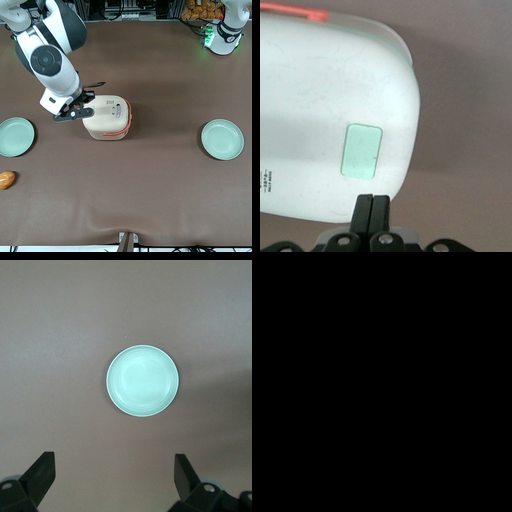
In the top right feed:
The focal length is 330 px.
**Question:** Not the length, the width: how wide is the pale green rectangular button at column 361, row 150?
**Answer:** 2.6 cm

**Question:** What depth does the camera see the pale green rectangular button at column 361, row 150 at?
**Answer:** 24.7 cm

**Question:** Need depth of the lid at column 294, row 128 from the camera.
**Answer:** 24.1 cm

